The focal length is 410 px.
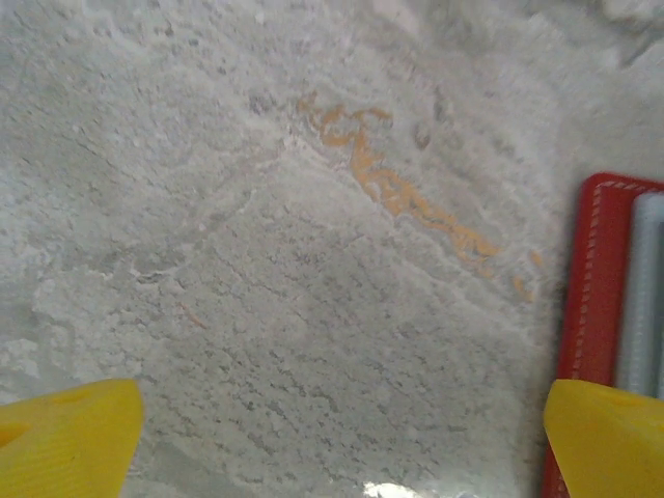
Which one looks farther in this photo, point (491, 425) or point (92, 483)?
point (491, 425)

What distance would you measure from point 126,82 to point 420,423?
0.131 m

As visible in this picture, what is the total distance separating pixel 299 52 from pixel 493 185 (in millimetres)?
69

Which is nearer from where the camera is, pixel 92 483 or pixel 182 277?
pixel 92 483

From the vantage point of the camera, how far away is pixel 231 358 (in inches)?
4.53

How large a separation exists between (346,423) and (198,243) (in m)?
0.066

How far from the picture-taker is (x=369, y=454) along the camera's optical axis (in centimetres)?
11.3

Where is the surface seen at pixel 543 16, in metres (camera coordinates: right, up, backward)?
(0.061, 0.069, -0.119)

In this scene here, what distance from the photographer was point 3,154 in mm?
120

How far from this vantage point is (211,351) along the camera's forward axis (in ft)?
0.378

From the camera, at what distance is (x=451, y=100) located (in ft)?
0.386

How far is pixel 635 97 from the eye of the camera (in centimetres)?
11.7

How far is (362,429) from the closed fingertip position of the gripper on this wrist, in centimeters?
2.6

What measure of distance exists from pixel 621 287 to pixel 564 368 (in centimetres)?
2.8

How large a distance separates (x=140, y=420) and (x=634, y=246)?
5.44 inches

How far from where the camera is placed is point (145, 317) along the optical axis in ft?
0.381

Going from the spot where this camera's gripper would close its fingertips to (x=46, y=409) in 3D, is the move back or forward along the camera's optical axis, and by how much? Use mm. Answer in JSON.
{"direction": "back", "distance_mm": 19}

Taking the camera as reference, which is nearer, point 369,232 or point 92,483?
point 92,483

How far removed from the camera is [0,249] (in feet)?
0.388

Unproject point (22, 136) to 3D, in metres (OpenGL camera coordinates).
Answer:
(-0.094, 0.034, -0.120)

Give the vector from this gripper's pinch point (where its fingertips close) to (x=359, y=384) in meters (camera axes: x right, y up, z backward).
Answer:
(0.005, -0.003, -0.021)

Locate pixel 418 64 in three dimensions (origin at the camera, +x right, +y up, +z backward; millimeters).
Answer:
(24, 54, -118)

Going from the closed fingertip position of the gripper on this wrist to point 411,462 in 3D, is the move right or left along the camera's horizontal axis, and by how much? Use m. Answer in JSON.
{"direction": "right", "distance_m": 0.019}

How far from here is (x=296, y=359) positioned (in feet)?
0.376
